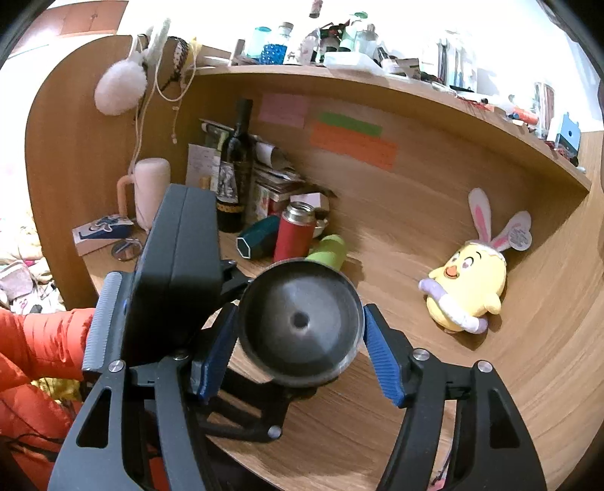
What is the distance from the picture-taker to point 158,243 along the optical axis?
6.8 cm

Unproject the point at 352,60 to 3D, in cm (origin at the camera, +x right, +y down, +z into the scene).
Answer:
(6.9, -23.7, 21.3)

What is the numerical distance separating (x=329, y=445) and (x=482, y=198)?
489 mm

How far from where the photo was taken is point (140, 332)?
0.211 ft

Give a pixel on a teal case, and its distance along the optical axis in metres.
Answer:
(257, 238), 0.427 metres

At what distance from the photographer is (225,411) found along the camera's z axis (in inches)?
4.16

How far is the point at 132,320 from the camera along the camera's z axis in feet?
0.199

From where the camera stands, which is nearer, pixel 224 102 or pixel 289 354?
pixel 289 354

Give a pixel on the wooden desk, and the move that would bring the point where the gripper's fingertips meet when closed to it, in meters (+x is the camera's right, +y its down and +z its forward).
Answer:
(378, 408), offset (0.102, 0.165, 0.103)

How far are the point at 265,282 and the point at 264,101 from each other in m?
0.610

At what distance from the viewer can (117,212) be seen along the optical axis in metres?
0.428

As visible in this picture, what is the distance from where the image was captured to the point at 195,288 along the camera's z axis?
0.063m

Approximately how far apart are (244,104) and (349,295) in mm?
438

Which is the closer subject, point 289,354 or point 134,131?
point 289,354

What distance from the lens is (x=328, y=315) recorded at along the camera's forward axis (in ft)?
0.401

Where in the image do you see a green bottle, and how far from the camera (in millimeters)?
(328, 249), 426 millimeters

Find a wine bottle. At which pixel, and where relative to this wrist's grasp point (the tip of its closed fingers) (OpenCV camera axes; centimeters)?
(236, 170), offset (-12.5, -19.9, 31.7)

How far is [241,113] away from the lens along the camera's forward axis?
404 mm

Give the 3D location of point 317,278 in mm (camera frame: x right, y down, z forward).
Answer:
(12, 16, 131)

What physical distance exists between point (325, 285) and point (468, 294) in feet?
1.090

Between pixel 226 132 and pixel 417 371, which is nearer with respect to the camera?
pixel 417 371

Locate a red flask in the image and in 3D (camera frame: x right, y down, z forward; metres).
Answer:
(295, 234), at (-0.004, -0.026, 0.393)
